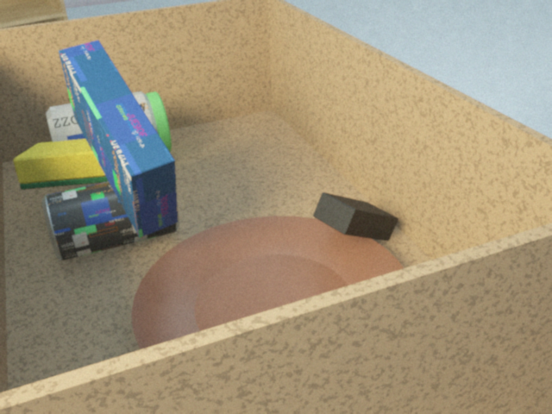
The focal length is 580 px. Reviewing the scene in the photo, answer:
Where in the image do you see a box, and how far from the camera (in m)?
[121,138], 0.479 m

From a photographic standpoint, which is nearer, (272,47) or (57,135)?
(57,135)

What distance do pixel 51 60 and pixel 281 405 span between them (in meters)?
0.595

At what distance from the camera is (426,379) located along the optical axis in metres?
0.324

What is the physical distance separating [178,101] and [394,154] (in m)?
0.363

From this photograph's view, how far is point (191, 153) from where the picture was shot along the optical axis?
0.768 m

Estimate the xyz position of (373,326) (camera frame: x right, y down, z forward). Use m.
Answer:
(0.048, 0.058, 0.284)

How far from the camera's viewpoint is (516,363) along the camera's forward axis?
13.94 inches

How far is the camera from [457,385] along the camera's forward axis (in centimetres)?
34.0

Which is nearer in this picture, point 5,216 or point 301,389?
point 301,389

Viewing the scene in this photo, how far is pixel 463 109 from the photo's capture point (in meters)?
0.464

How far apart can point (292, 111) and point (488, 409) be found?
0.521 meters

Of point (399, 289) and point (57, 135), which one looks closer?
point (399, 289)

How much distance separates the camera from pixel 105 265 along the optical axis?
22.48 inches

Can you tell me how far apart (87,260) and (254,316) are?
1.194ft

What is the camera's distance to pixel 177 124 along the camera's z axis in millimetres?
835

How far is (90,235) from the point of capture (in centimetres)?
55.2

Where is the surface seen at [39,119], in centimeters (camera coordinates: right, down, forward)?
(-30.8, -11.4, 75.7)
